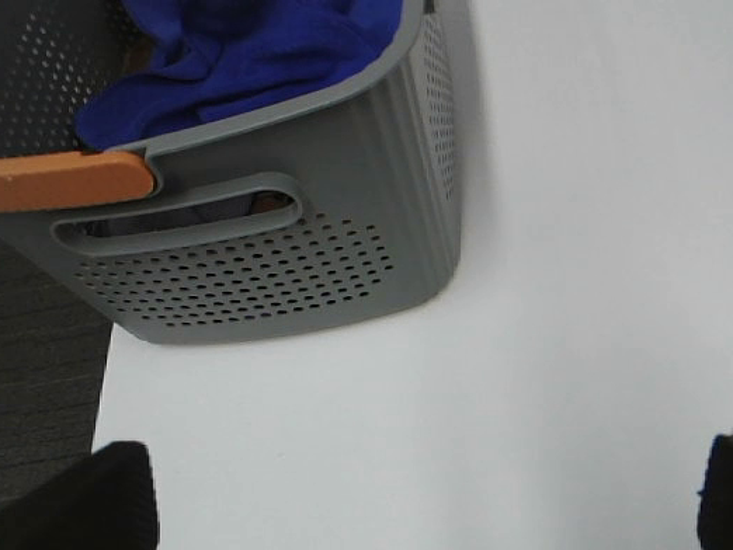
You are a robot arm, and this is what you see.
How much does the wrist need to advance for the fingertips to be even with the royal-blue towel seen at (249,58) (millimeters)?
About 407 millimeters.
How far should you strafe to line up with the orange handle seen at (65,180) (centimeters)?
Roughly 14.7 centimeters left.
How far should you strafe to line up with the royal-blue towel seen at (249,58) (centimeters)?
Around 11.7 centimeters left.
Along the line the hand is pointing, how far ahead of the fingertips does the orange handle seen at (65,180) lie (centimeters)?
18.8 centimeters ahead.
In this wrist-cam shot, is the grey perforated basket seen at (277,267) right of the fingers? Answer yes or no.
no
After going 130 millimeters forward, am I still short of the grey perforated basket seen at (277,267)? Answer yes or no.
yes
